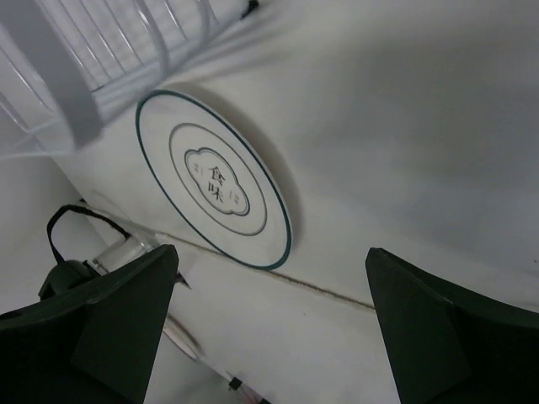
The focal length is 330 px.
Operator: From the middle of the image, which direction, left or right, should a sideways sweep go so that it reaches the border having never met the rack near [107, 62]?
Robot: right
Operator: A hand reaching in from which edge of the photo is less likely to knock the rack near [107, 62], right or left?
Robot: right
